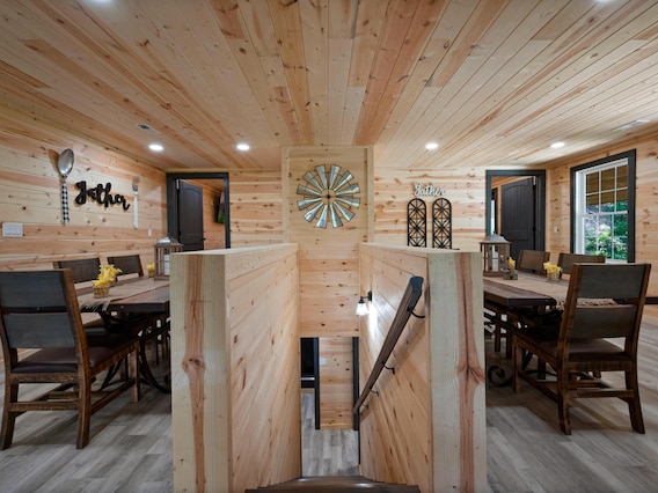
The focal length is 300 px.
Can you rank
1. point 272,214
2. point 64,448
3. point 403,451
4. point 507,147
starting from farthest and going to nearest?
point 272,214 > point 507,147 > point 64,448 > point 403,451

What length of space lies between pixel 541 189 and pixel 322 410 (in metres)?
5.40

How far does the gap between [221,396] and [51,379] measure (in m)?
1.53

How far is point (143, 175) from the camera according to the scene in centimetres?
477

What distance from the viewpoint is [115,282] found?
269cm

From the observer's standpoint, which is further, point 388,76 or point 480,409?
point 388,76

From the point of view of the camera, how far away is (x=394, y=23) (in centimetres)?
170

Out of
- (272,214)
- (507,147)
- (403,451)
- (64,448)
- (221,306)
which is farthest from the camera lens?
(272,214)

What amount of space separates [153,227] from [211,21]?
411 cm

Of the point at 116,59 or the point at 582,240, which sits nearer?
the point at 116,59

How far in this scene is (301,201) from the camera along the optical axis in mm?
3872

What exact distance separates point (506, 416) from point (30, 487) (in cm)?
286

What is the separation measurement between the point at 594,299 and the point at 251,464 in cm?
214

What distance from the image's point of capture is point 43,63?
82.3 inches

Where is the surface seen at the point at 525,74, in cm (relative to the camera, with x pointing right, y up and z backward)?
(149, 130, -226)

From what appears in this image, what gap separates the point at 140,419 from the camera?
2.18 metres

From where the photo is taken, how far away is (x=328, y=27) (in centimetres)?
173

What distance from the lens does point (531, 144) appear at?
414 centimetres

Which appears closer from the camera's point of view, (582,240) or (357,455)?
(357,455)

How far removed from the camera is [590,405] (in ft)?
7.27

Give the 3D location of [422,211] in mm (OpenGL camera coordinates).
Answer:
(1710, 647, -5487)

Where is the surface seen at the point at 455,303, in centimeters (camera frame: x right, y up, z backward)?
(45, -20, -105)

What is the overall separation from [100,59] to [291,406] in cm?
313
